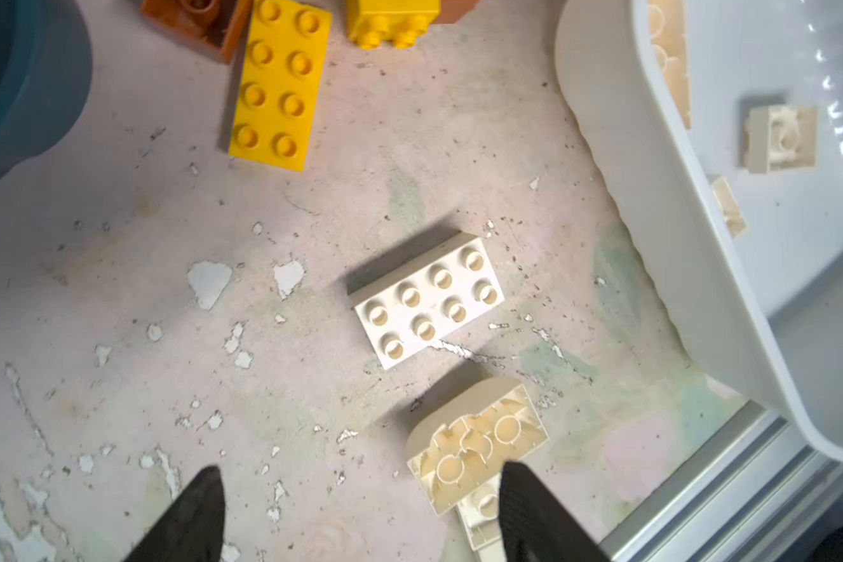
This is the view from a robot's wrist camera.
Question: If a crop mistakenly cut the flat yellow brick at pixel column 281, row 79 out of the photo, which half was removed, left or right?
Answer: Left

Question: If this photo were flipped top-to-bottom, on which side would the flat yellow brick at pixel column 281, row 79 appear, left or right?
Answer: Left

